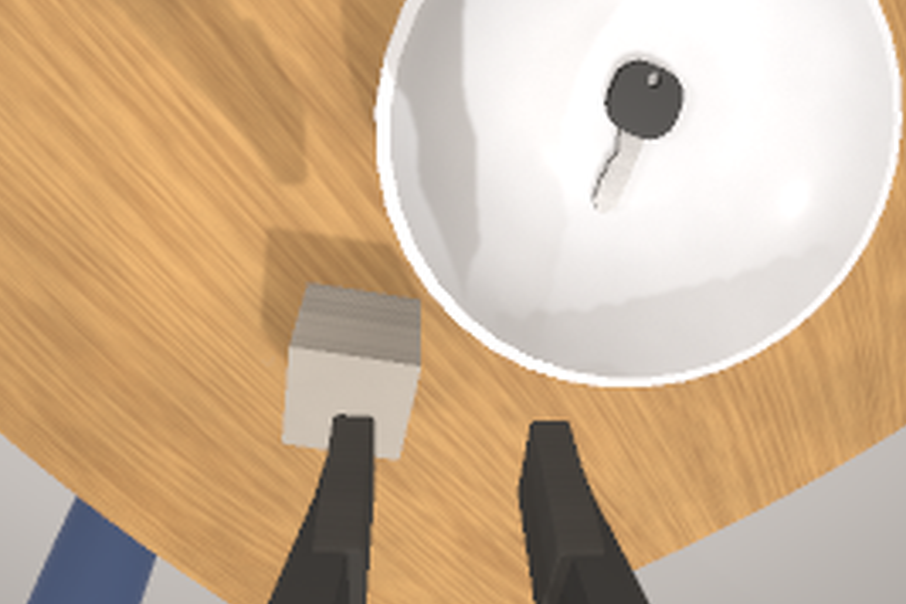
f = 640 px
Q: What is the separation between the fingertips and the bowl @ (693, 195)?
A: approx. 0.107 metres
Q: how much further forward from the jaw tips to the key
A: approx. 0.064 metres
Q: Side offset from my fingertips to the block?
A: left by 0.024 metres
